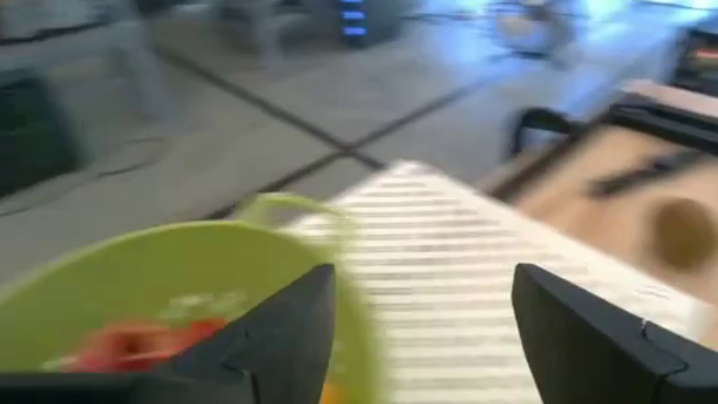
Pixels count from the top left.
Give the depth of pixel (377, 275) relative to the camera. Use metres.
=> Approximately 0.256 m
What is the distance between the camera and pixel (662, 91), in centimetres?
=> Approximately 69.1 cm
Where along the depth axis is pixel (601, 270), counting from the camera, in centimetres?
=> Approximately 24.0 cm
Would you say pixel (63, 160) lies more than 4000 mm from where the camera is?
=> No
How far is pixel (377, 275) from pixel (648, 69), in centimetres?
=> Approximately 341.3 cm
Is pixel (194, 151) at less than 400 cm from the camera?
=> Yes
